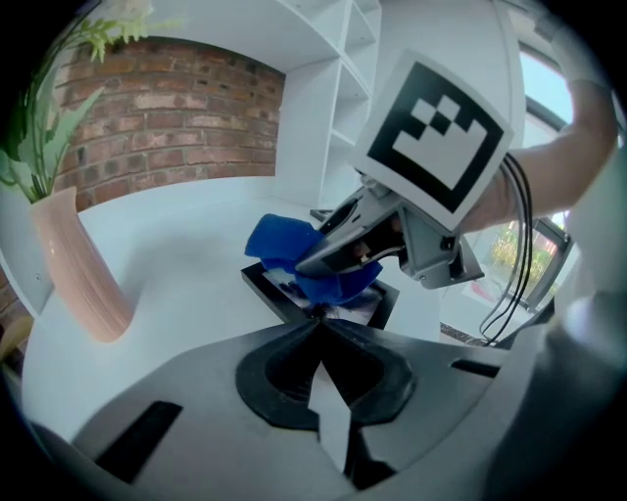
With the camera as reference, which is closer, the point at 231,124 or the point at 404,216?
the point at 404,216

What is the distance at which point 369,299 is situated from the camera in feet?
0.492

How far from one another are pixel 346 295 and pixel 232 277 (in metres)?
0.132

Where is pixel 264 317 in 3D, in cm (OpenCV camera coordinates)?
(-4.8, 6.3, 12.3)

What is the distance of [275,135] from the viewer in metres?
0.536

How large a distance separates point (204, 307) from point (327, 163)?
0.731 meters

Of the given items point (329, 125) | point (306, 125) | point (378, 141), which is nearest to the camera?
point (378, 141)

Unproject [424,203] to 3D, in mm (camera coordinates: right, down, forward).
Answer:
(61, -26, 71)

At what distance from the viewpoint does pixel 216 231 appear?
0.251 metres

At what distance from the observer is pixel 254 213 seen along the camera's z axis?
1.188 ft

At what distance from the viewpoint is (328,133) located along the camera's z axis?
364 mm

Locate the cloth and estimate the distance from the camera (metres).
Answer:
(280, 239), 0.142 metres

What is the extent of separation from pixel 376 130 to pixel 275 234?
118 mm

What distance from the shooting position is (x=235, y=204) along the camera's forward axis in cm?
42.4

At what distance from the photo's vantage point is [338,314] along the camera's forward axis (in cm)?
13.0

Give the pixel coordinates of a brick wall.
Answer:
[167,109]

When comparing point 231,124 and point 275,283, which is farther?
point 231,124

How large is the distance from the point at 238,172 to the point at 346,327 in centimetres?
62.3

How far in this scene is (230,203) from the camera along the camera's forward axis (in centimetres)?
42.4
